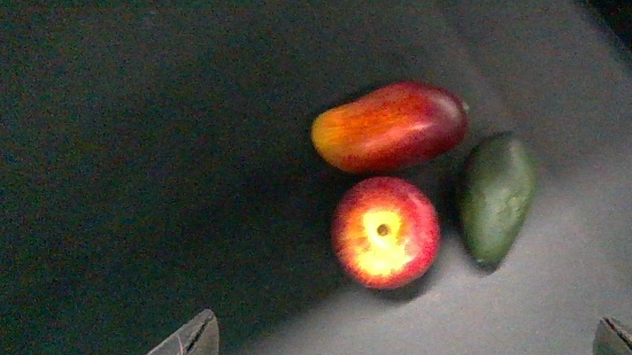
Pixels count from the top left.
which object is farther from the fingertips, the red apple or the red-orange elongated fruit at (391, 126)? choose one please.
1: the red-orange elongated fruit
2: the red apple
1
The dark green elongated fruit at (494, 199) stays where it is. Does the red apple need to be moved left or right to reach it?
1: left
2: right
2
Vertically in the image, from the red-orange elongated fruit at (391, 126) to the dark green elongated fruit at (494, 199): up or down?
1: down
2: up
1
Does moving the gripper forward 300 mm result in the fingertips stopping short of the dark green elongated fruit at (494, 199)?
1: Yes
2: No
2
